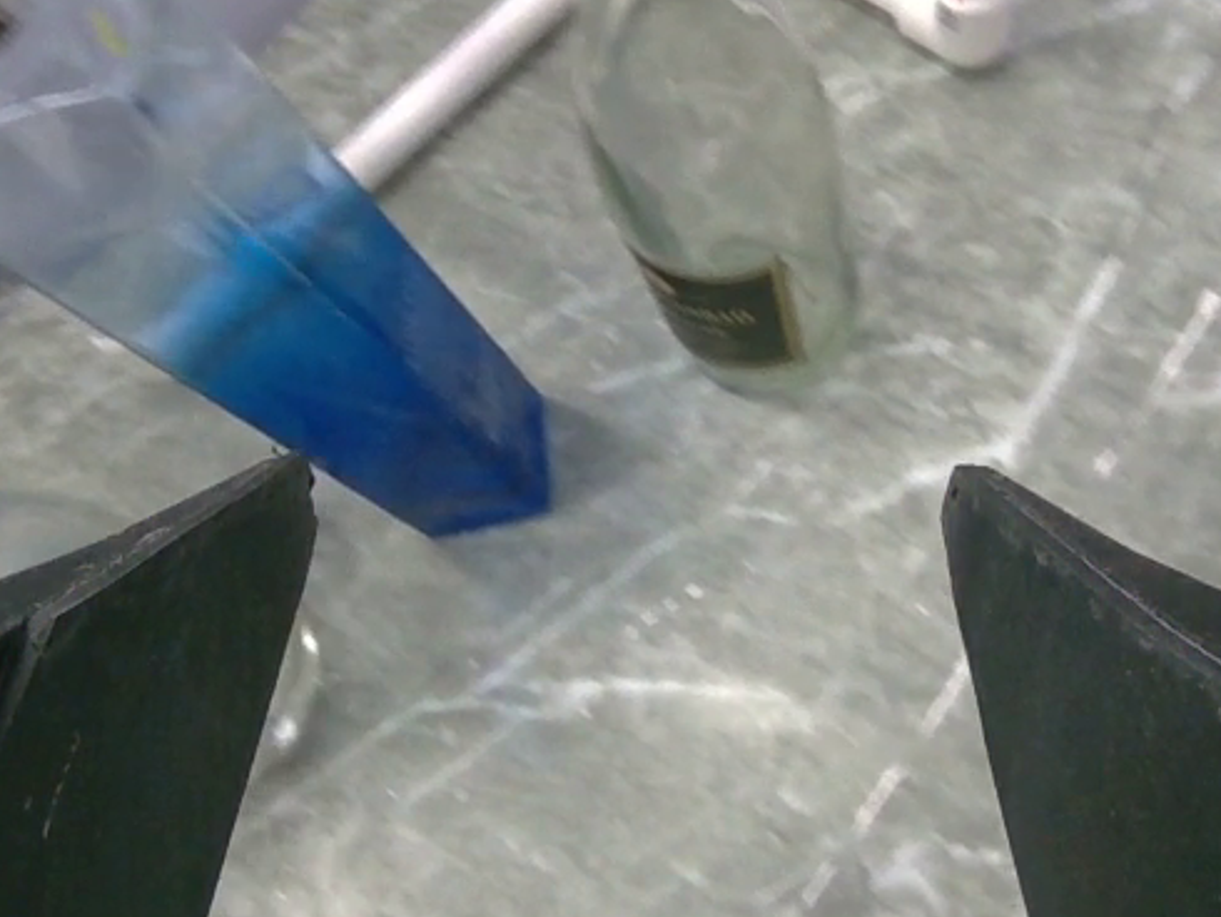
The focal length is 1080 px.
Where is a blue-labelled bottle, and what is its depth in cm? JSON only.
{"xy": [120, 163], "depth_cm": 23.9}
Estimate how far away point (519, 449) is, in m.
0.433
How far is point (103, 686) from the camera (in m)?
0.096
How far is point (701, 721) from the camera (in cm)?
41.1
